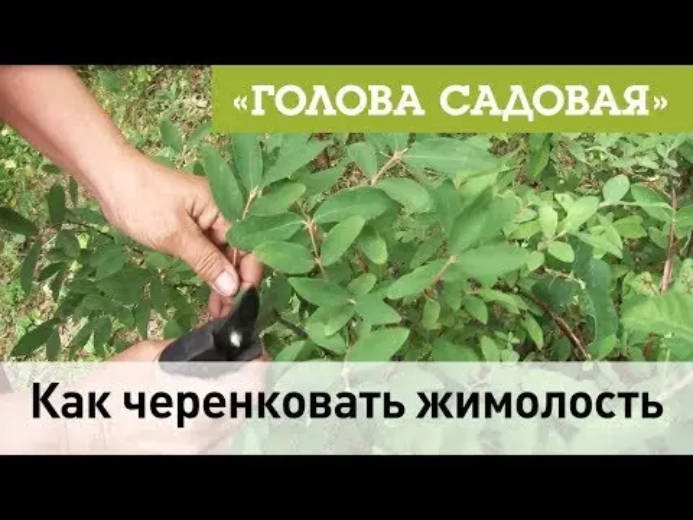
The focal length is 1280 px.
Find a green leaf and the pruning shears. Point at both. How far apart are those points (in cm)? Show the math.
Green leaf: at (451, 158), depth ≈ 100.4 cm
Pruning shears: at (223, 337), depth ≈ 105.4 cm
Difference in the image plane ≈ 23.3 cm
Depth difference = 105.4 - 100.4 = 5.0 cm
Total distance = sqrt(difference in the image plane^2 + depth difference^2) = sqrt(23.3^2 + 5.0^2) = 23.8 cm
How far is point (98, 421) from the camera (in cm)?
109.5
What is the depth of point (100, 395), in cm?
110.0
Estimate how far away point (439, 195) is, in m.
0.984
